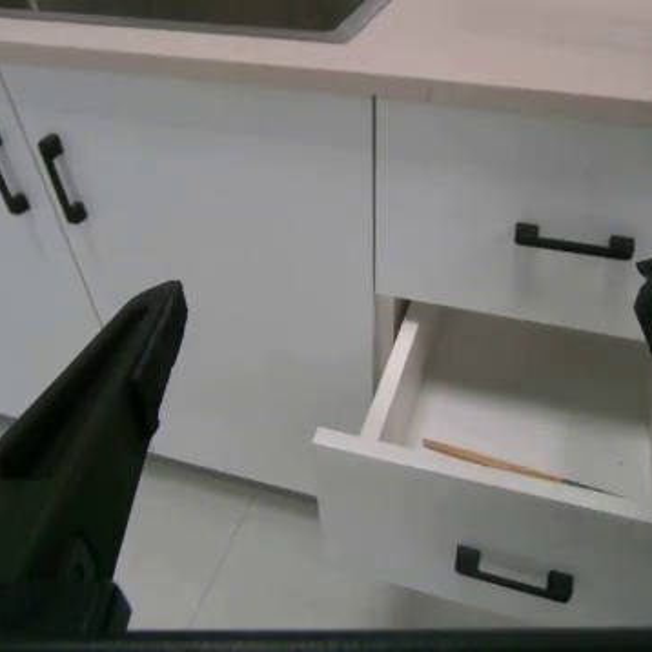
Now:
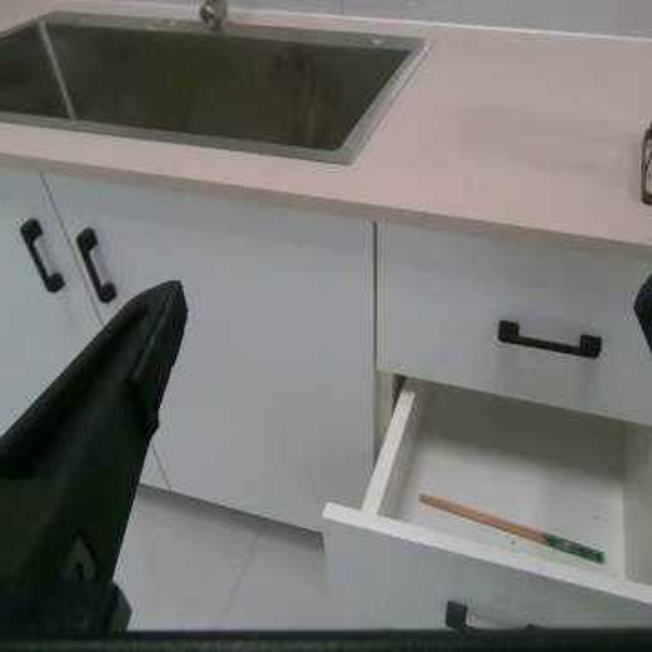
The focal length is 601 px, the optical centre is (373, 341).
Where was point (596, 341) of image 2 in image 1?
[628, 242]
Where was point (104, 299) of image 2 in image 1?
[73, 220]
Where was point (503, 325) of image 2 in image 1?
[520, 227]
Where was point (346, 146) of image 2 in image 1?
[343, 28]
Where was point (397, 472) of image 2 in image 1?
[399, 410]
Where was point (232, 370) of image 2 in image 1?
[216, 302]
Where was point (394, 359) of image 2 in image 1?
[396, 276]
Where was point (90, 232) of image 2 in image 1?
[53, 138]
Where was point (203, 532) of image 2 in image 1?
[190, 500]
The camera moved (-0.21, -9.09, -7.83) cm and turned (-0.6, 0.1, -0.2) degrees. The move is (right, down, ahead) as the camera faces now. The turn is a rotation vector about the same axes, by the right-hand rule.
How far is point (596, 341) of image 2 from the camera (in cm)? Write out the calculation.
Match in image 1: (628, 242)
Lens distortion: small
Without the rotation = (628, 242) rotated by (0.6, -0.1, 0.2) degrees = (628, 236)
Disparity in y = 236 - 341 = -105 px
Pixels from centre = 236 - 341 = -105 px
Depth = (focal length * move down - pixels from centre * move ahead) / disparity = (601 * (-9.09) - (-105) * (-7.83)) / (-105) = (-5463.09 - 822.15) / (-105) = -6285.24 / (-105) = 59.9 cm
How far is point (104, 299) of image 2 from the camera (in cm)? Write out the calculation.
Match in image 1: (73, 220)
Lens distortion: small
Without the rotation = (73, 220) rotated by (0.6, -0.1, 0.2) degrees = (71, 212)
Disparity in y = 212 - 299 = -87 px
Pixels from centre = 212 - 341 = -129 px
Depth = (focal length * move down - pixels from centre * move ahead) / disparity = (601 * (-9.09) - (-129) * (-7.83)) / (-87) = (-5463.09 - 1010.07) / (-87) = -6473.16 / (-87) = 74.4 cm
